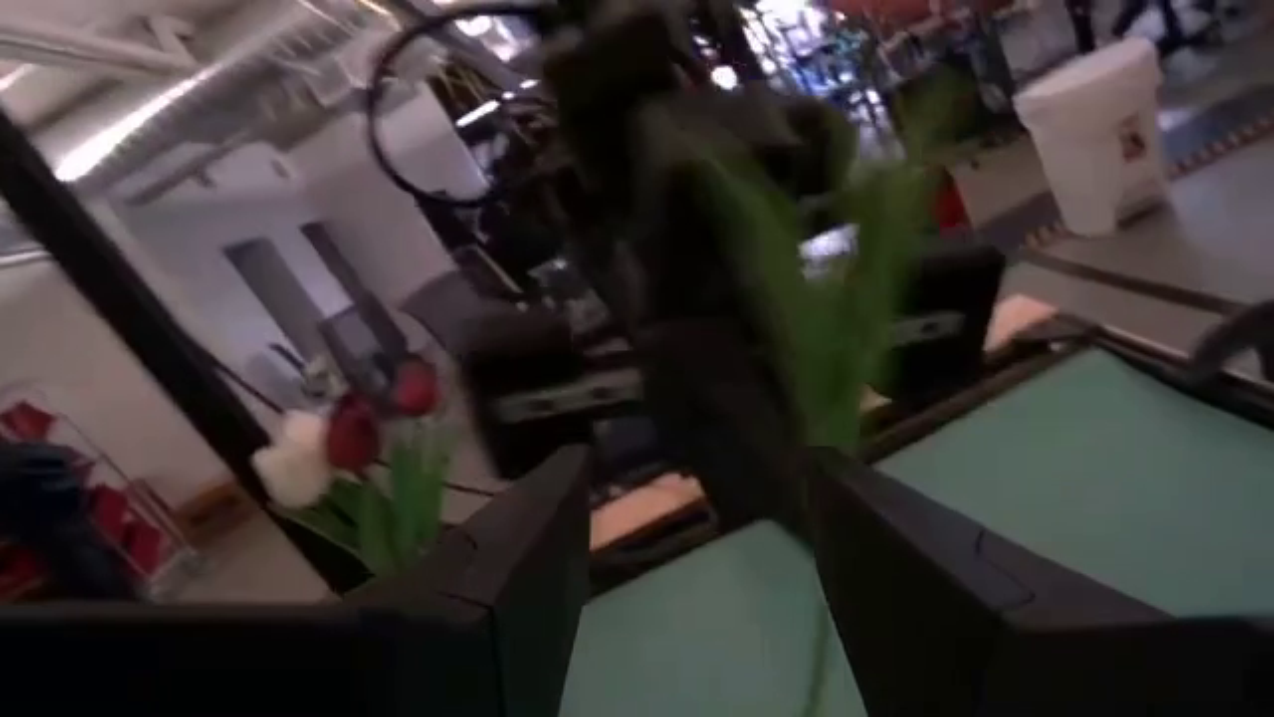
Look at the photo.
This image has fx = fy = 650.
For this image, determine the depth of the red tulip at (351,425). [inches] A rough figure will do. 15
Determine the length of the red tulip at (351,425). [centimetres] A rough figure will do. 5
